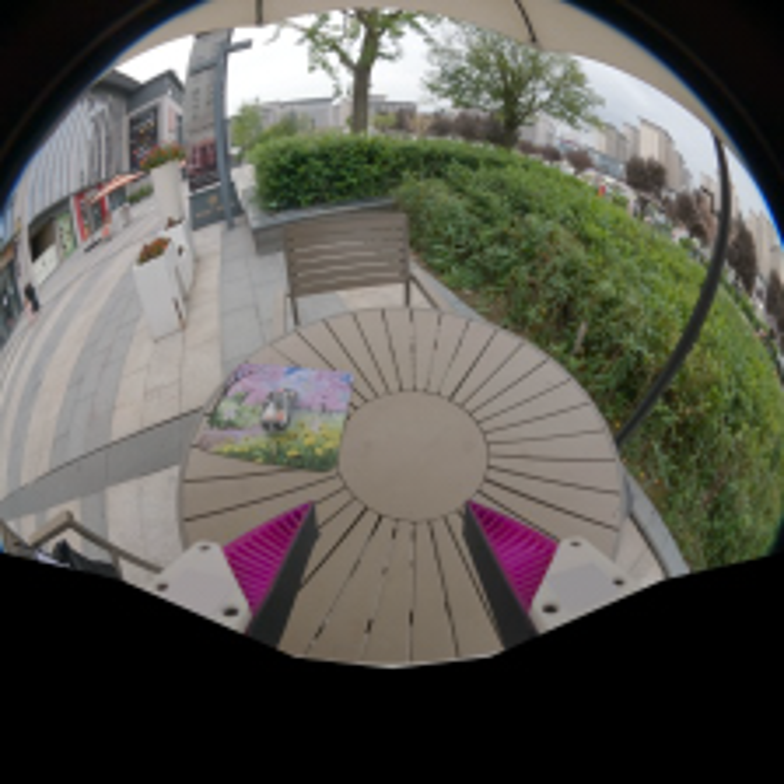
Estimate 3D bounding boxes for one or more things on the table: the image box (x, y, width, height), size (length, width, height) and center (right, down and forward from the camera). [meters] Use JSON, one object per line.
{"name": "colorful floral picture", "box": [200, 364, 154, 108], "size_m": [0.269, 0.214, 0.034], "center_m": [-0.217, 0.026, 0.526]}

